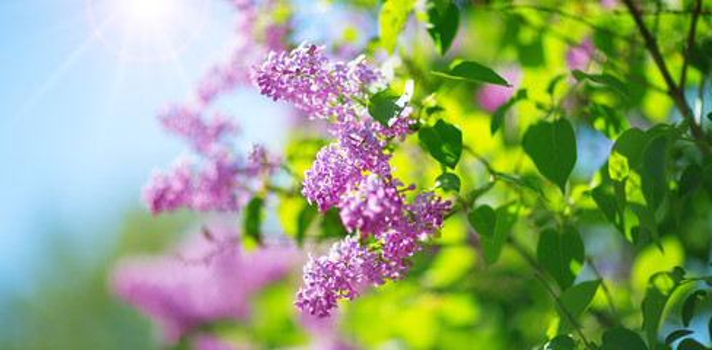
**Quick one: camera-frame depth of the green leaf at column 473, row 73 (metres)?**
It's 0.692 metres away.

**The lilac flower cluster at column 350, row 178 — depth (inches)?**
Close to 26.1 inches.

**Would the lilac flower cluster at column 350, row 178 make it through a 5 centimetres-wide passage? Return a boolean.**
false

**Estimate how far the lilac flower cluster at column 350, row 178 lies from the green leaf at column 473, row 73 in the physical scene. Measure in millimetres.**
~120 millimetres

